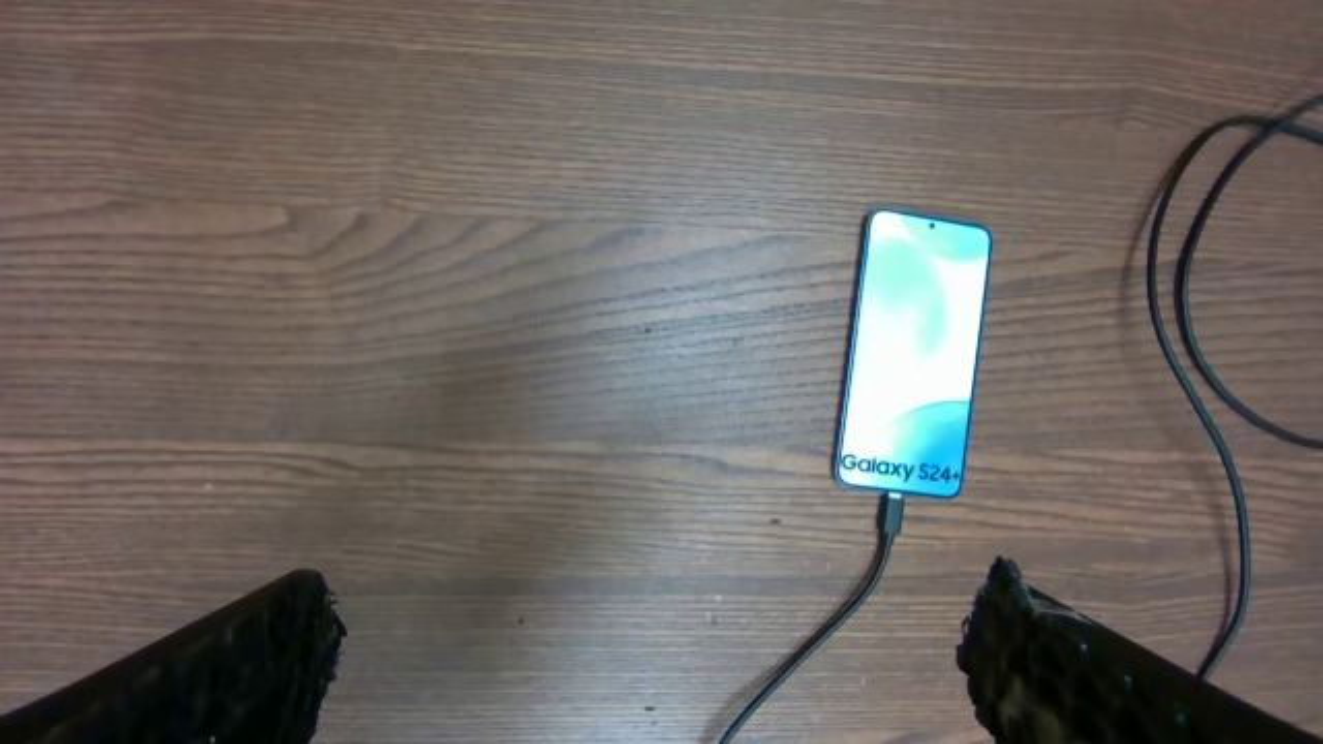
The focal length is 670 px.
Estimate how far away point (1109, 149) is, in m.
0.41
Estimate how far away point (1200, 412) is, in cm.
40.2
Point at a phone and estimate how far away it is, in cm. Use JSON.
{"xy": [914, 352], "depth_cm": 38.2}
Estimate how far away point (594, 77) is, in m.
0.37
